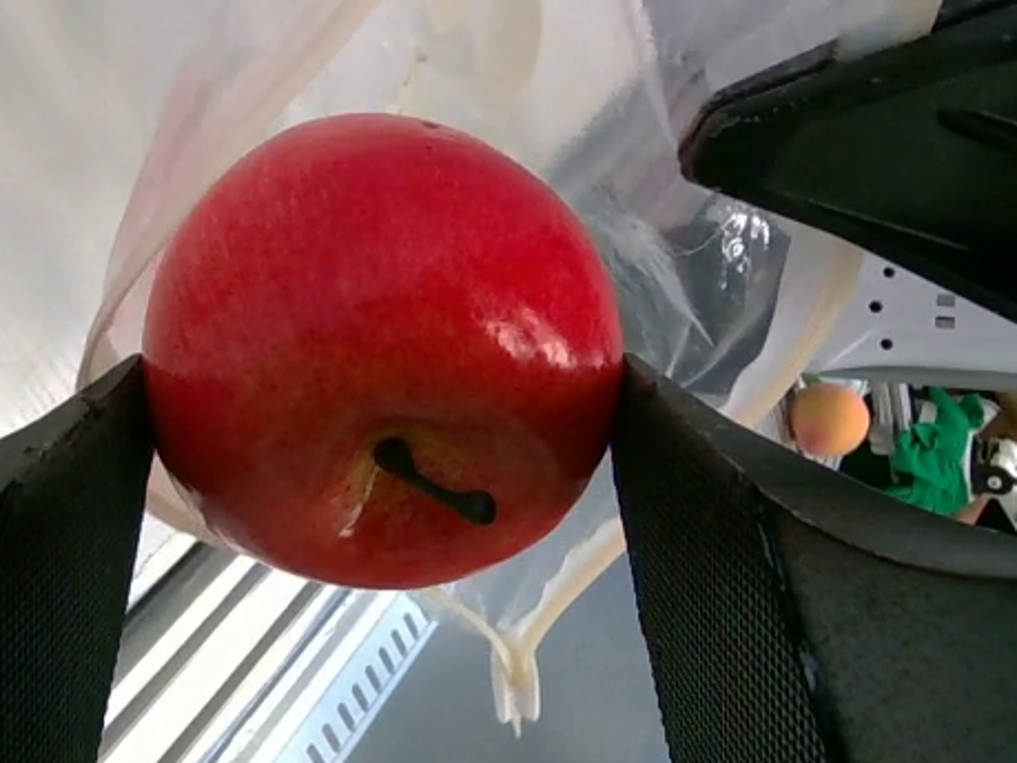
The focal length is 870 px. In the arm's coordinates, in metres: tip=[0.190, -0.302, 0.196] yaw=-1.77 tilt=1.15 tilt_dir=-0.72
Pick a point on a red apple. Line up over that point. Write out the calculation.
Red apple: at (384, 342)
Going straight down, the gripper lands at: (384, 373)
Offset right in the image ~ -0.021 m
Offset up in the image ~ 0.007 m
Image right, in the arm's axes = (cos(yaw), sin(yaw)) = (cos(-1.77), sin(-1.77)) = (-0.198, -0.980)
Image up, in the arm's axes = (-sin(yaw), cos(yaw)) = (0.980, -0.198)
Move = offset right * image right + offset up * image up = -0.021 * (-0.198, -0.980) + 0.007 * (0.980, -0.198) = (0.011, 0.019) m
Target = tip + move = (0.190, -0.302) + (0.011, 0.019) = (0.201, -0.283) m
Length of the move = sqrt(0.011**2 + 0.019**2) = 0.022 m
Lined up before moving (within 0.02 m)? 0.022 >= 0.02, so no
